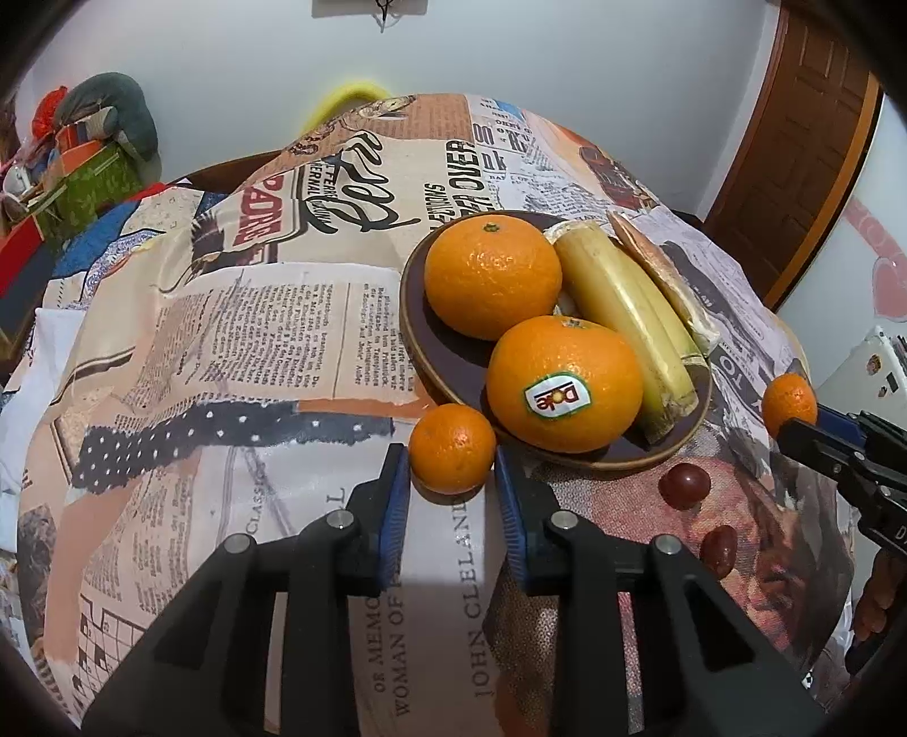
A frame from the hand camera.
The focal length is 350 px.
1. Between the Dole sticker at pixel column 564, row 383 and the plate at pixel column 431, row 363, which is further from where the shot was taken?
plate
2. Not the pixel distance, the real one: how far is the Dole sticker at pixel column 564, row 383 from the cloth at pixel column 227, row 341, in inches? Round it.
6
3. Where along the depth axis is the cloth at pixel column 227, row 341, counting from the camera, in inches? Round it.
6
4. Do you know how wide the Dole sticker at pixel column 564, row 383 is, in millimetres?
13
